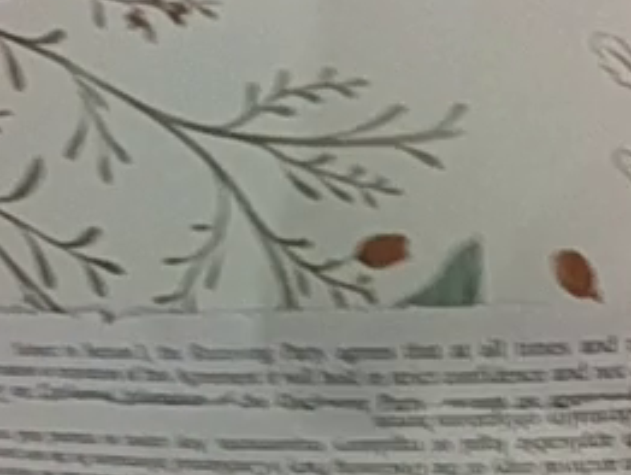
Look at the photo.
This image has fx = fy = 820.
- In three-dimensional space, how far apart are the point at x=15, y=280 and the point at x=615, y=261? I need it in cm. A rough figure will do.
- 11 cm.
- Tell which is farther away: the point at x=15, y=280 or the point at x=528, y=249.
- The point at x=15, y=280.
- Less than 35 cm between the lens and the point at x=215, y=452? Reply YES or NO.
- YES.
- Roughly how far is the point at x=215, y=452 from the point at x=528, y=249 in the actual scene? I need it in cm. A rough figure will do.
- 7 cm.
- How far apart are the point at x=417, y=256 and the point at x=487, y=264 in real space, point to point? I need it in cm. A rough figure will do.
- 1 cm.
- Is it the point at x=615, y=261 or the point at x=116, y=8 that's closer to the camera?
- The point at x=615, y=261.
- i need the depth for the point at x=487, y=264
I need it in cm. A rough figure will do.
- 13 cm.
